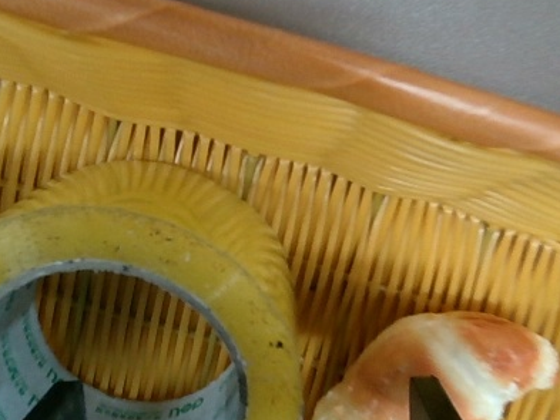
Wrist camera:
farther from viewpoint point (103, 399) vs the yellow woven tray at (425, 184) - point (103, 399)
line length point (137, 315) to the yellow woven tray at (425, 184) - 4.4 inches
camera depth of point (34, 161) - 7.1 inches
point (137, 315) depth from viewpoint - 7.9 inches
